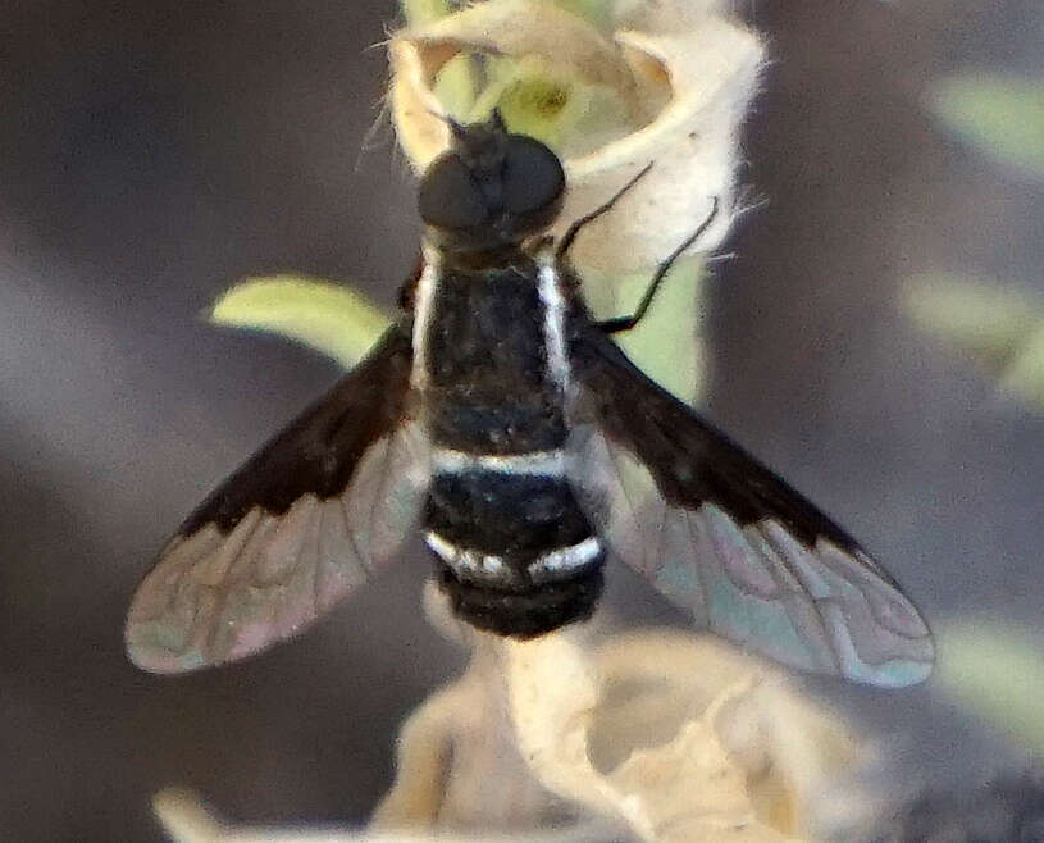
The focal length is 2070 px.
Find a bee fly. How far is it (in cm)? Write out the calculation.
Location: (518, 468)
Endpoints: (261, 449), (915, 609)
Size in pixels = √((915 - 261)² + (609 - 449)²) = 673 px
Real size ≈ 1.3 cm
Distance from the camera = focal length × real size / size in pixels = 2070 × 1.3 / 673 = 4.0 cm
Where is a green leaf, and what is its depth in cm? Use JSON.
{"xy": [305, 314], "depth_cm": 4.1}
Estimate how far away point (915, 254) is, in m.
0.049
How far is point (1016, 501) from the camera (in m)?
0.050
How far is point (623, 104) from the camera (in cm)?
3.8
